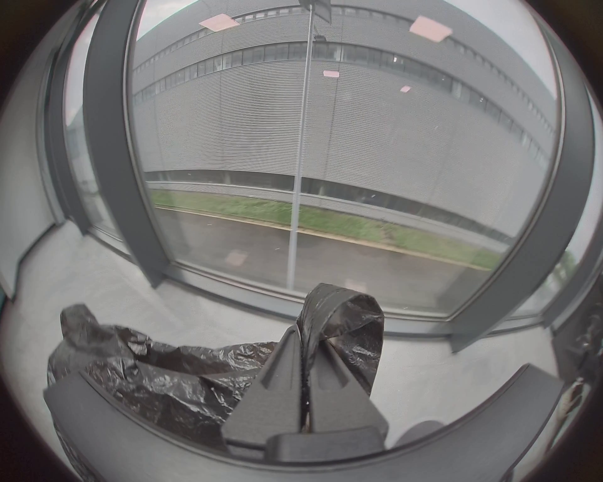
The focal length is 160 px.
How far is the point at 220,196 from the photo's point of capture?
18.13 inches

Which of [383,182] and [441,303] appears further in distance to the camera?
[441,303]

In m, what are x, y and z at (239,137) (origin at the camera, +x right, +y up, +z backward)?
(-0.177, 0.298, -0.390)

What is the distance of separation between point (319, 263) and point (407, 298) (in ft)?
1.286

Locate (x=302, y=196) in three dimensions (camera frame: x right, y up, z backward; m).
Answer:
(0.001, 0.117, -0.401)

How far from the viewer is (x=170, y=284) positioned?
0.647 metres

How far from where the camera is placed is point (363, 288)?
0.547 metres

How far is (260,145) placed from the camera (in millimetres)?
371

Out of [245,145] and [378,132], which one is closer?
[378,132]

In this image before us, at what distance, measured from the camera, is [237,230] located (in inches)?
20.36

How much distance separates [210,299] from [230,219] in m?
0.382

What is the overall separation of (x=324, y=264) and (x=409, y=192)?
0.316 m

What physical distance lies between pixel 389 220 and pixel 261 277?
1.580 ft

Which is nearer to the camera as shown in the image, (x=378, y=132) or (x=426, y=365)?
(x=378, y=132)

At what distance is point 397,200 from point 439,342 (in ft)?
2.220

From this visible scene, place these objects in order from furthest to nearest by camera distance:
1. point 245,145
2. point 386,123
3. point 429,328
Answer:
point 429,328 > point 245,145 > point 386,123

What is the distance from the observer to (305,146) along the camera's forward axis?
333 millimetres

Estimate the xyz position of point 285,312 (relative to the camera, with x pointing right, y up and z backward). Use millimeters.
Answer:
(-65, -263, -591)

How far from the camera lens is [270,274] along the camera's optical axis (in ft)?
1.916

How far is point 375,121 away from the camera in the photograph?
27.9 cm

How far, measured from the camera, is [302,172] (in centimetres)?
36.3

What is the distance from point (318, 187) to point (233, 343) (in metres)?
0.594

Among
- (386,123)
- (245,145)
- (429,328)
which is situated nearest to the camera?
(386,123)
